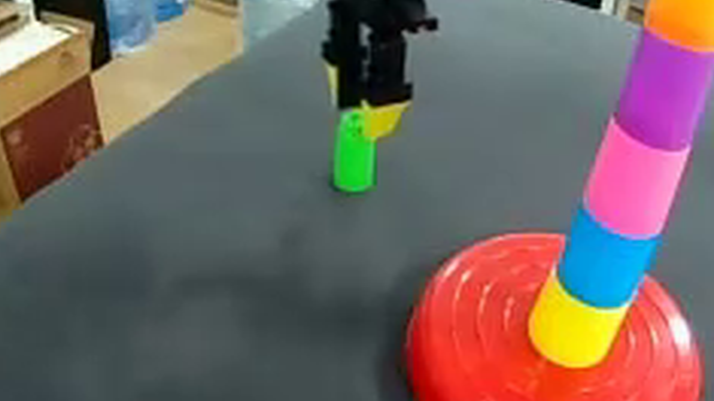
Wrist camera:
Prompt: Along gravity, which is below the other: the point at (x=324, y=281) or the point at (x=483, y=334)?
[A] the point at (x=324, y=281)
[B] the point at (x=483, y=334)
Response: A

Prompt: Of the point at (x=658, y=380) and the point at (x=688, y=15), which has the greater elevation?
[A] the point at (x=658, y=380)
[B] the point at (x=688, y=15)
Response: B

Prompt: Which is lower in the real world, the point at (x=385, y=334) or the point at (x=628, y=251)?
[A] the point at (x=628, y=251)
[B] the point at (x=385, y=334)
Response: B

